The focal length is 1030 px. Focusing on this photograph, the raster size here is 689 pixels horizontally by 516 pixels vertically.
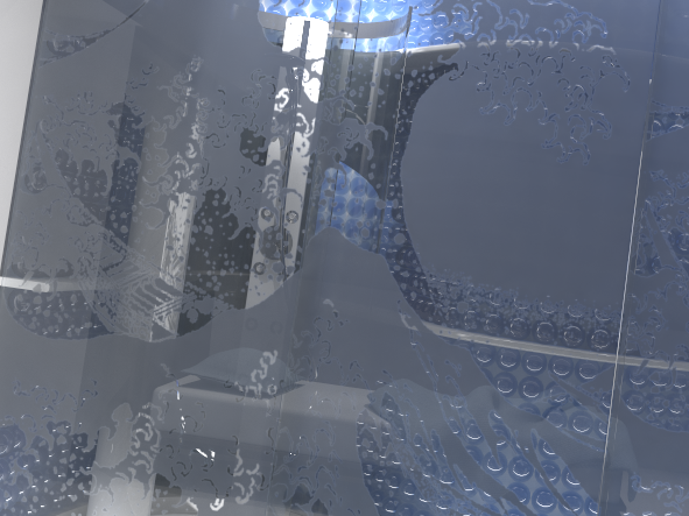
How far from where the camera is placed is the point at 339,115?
3.46 m

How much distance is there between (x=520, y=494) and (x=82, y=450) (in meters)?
1.47

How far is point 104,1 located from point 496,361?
5.98 ft

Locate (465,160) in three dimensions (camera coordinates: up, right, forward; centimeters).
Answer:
(32, 40, 340)

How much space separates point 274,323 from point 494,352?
2.43 ft

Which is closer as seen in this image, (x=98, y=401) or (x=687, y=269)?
(x=687, y=269)

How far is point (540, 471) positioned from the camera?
3.37 m

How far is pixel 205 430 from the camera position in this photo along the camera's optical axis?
3541mm

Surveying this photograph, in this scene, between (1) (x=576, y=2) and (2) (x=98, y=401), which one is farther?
(2) (x=98, y=401)

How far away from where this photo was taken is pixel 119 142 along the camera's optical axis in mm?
3588

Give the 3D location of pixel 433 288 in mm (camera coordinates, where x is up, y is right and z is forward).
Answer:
(-100, 293, 3418)

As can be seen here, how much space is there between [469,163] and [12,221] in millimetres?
1581

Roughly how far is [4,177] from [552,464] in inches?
82.8

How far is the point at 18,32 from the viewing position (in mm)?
3662

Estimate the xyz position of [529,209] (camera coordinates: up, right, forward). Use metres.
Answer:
(0.16, 0.61, 3.38)

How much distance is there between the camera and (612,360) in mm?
3339

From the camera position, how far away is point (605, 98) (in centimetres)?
334

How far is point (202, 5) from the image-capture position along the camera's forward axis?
140 inches

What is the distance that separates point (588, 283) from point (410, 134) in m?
0.76

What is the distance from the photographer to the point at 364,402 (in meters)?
3.45
